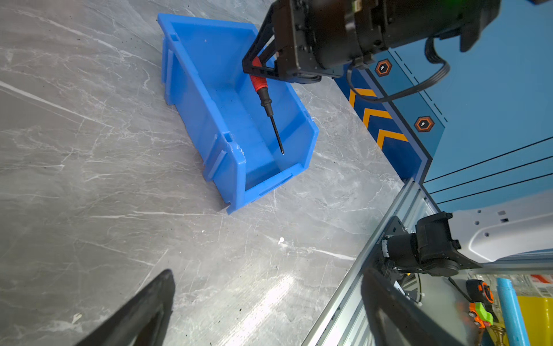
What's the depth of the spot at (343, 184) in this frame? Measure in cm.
It's about 45.6 cm away.
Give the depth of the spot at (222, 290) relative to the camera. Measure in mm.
255 mm from the camera.
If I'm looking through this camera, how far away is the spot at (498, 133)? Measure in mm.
Somewhere near 470 mm.
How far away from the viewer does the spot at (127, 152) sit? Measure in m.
Roughly 0.263 m.
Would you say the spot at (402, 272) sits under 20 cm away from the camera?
No
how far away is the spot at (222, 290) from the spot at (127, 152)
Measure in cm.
Approximately 21.5 cm.
